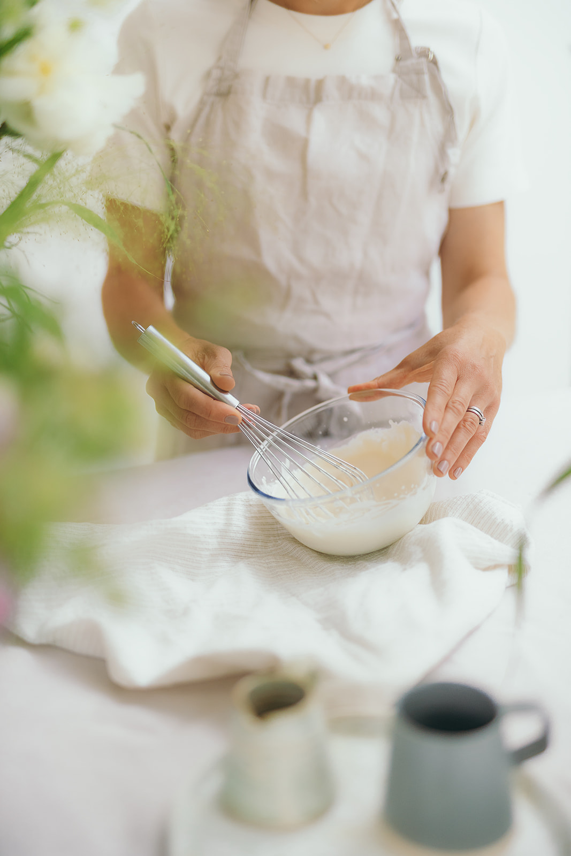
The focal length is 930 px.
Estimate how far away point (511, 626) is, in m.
0.695
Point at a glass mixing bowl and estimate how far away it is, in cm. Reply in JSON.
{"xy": [362, 501], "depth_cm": 73.8}
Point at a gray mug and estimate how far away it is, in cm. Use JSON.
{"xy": [453, 767], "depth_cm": 49.7}
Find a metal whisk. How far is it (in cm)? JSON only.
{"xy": [264, 434], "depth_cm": 88.2}
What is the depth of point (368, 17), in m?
1.111
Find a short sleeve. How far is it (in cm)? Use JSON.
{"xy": [490, 128], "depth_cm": 114.3}
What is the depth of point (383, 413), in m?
0.910
